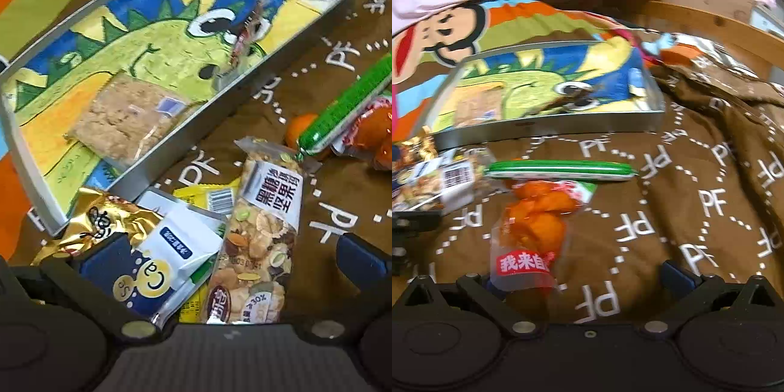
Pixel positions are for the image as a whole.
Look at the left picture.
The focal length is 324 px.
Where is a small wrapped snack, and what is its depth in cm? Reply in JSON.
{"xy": [249, 30], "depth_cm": 30.5}
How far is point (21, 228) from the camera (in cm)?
22.9
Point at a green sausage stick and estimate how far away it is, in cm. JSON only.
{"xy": [353, 100], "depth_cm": 20.2}
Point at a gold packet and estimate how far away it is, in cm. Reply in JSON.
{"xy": [100, 222], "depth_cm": 18.7}
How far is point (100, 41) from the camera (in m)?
0.351
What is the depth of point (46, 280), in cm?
7.8
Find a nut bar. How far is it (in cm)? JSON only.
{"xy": [262, 230], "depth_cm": 15.8}
